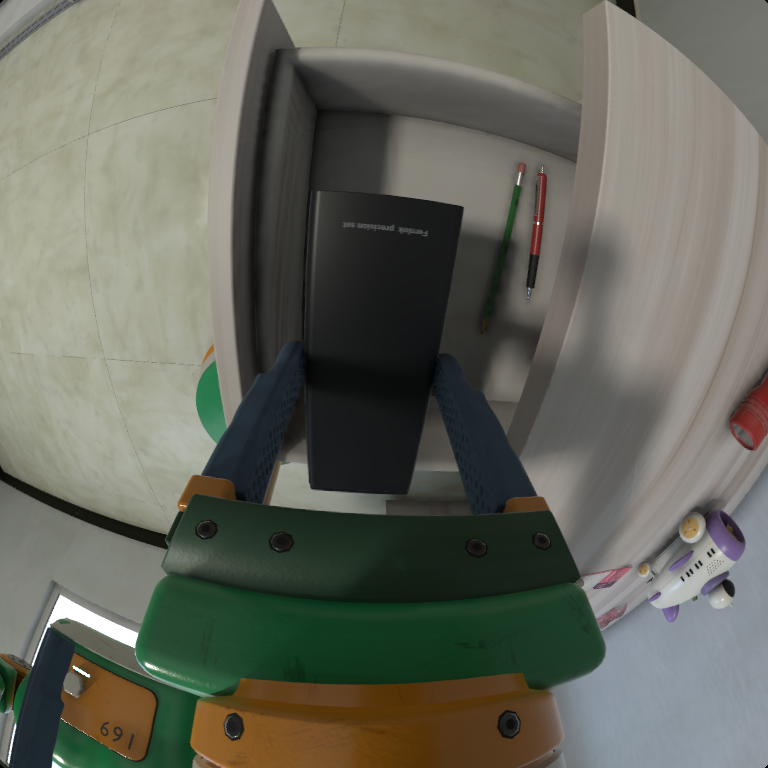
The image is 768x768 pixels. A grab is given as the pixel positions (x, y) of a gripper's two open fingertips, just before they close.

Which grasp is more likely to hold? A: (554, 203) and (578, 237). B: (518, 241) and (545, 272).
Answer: B

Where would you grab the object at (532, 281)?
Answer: [[521, 230], [547, 234]]

